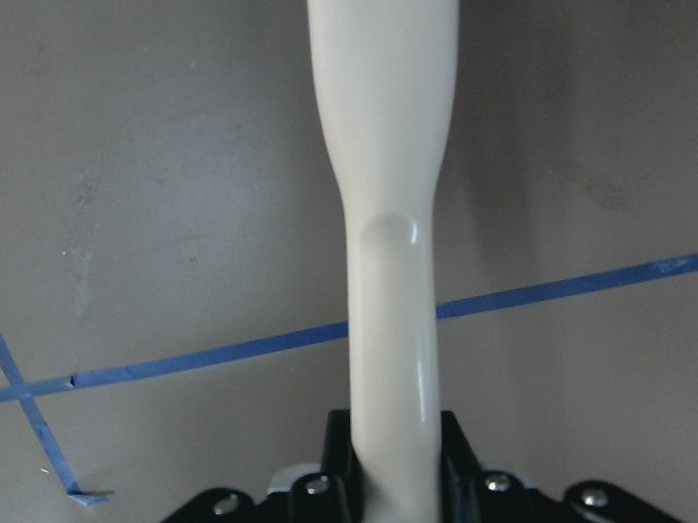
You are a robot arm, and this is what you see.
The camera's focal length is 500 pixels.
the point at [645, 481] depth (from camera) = 28.1 cm
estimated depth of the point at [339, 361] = 27.0 cm
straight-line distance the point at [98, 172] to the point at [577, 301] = 24.2 cm
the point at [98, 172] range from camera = 24.4 cm
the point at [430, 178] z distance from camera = 14.4 cm
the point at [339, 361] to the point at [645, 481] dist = 18.5 cm
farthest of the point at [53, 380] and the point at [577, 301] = the point at [53, 380]
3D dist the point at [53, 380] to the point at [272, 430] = 12.8 cm
